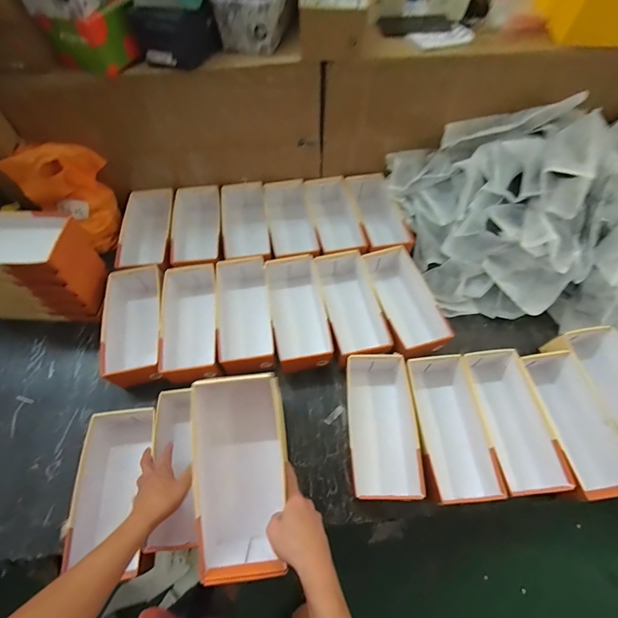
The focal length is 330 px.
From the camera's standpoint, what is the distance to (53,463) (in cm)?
71.4

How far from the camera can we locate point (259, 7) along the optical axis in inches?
26.83

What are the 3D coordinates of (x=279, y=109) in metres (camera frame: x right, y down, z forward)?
(-0.082, -0.552, 0.920)

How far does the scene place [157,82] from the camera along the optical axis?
30.13 inches

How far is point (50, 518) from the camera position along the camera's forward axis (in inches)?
26.57

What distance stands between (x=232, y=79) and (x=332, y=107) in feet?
0.836

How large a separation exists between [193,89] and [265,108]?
19.0cm

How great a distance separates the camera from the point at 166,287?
858mm

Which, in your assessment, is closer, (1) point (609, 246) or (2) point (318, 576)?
(2) point (318, 576)

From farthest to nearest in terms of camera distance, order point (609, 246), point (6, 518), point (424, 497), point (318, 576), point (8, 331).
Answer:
point (8, 331) → point (609, 246) → point (6, 518) → point (424, 497) → point (318, 576)

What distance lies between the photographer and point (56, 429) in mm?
752

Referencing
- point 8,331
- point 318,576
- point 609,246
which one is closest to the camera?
point 318,576

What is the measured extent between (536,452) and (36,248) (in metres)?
1.225

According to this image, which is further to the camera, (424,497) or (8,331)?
(8,331)

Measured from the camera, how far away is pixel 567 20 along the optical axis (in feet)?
2.464

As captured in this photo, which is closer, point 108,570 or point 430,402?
point 108,570

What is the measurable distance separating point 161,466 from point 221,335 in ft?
0.974

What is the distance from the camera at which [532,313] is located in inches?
31.77

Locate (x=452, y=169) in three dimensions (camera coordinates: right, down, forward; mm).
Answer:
(397, -386, 920)

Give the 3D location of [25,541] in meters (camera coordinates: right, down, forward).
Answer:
(-0.561, 0.461, 0.660)

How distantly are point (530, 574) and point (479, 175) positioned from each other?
5.219 ft

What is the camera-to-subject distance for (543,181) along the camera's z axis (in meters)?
0.779

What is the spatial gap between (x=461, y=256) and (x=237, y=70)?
0.721 metres
